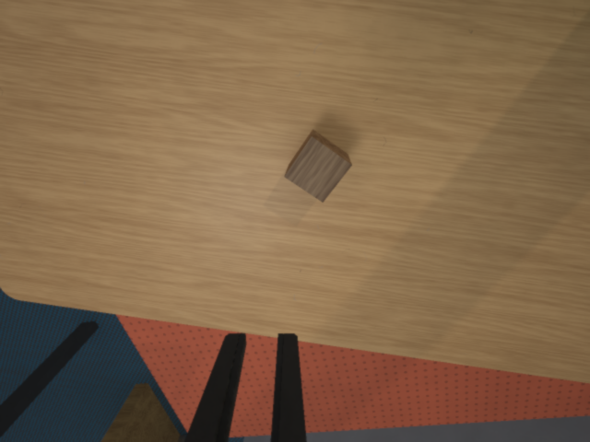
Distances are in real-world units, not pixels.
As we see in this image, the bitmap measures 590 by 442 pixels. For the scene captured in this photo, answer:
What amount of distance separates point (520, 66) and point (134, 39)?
0.245m

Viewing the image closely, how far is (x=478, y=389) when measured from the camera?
1.018 ft

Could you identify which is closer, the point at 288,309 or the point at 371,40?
the point at 371,40

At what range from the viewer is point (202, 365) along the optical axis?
326mm

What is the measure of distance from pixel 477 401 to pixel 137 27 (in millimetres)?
448

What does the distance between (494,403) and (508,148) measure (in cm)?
27.4

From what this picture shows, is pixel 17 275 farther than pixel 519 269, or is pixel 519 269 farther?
pixel 17 275

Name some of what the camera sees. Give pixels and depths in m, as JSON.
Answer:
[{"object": "block", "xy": [318, 166], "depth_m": 0.190}]

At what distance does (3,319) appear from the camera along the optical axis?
1.586 meters

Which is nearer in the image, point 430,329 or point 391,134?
point 391,134

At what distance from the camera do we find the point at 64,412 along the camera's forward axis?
190.4 cm

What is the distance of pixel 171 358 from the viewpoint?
32.6 centimetres

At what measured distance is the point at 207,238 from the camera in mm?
255

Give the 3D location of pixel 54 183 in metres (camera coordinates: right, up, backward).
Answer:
(-0.195, 0.030, -0.244)

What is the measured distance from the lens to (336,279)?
0.263 meters

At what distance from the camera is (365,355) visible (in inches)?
11.89

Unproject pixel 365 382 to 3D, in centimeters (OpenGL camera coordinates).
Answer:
(7.5, -17.1, -31.8)

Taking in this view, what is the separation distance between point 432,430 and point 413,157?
1.669 ft
